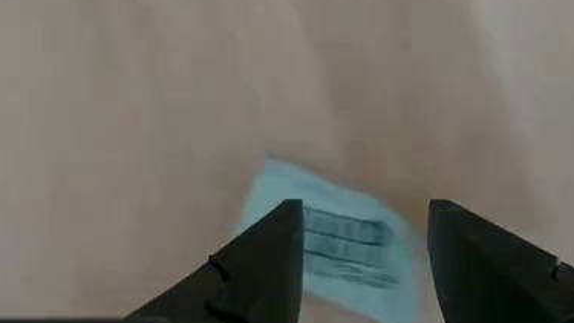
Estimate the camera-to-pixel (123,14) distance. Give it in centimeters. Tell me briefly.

Its depth is about 15.3 cm.

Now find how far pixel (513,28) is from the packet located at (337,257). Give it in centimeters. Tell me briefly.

My estimate is 8.3 cm.

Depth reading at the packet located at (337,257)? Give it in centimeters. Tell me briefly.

Its depth is about 14.5 cm.

